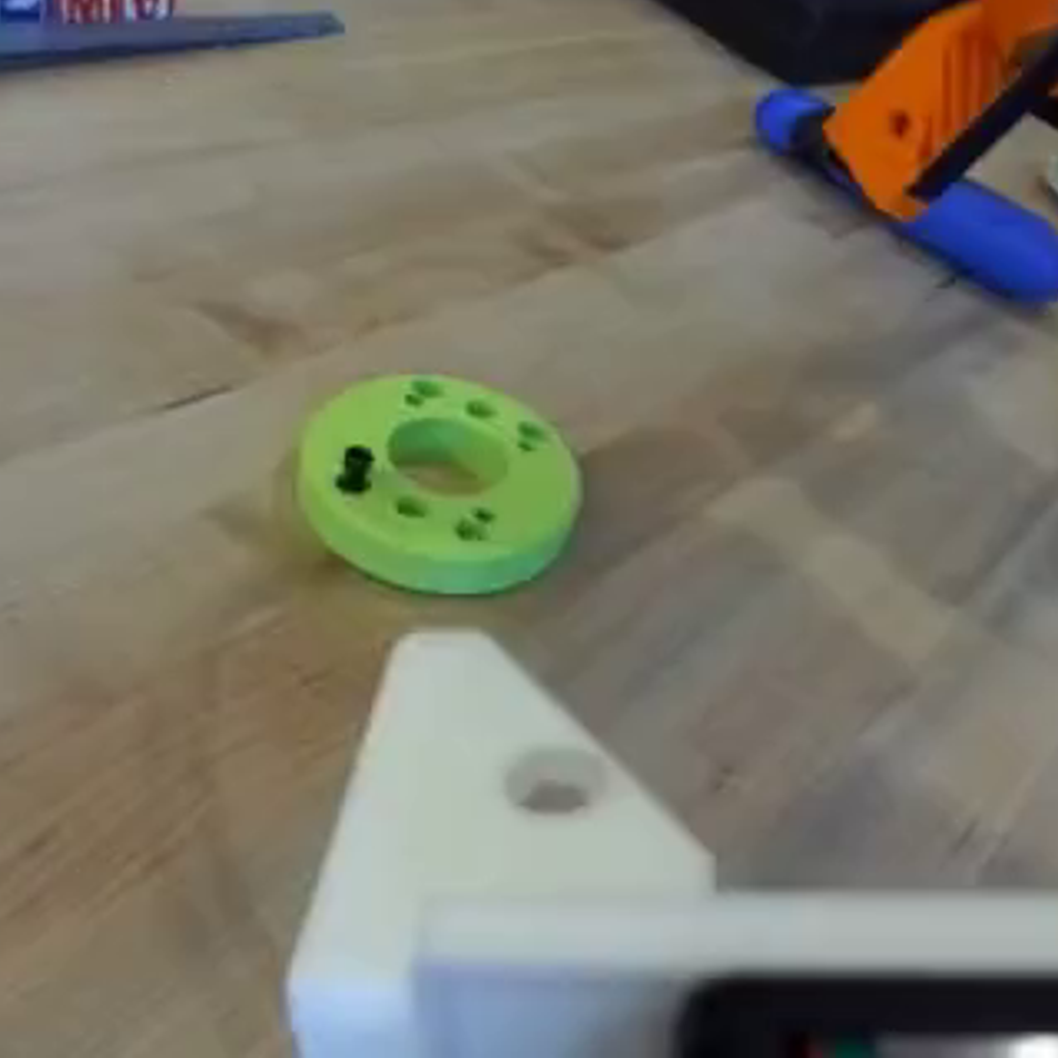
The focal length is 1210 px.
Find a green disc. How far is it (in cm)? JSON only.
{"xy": [439, 489], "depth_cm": 39.3}
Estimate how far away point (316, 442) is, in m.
0.371
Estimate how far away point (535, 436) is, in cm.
41.1
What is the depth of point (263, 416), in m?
0.400
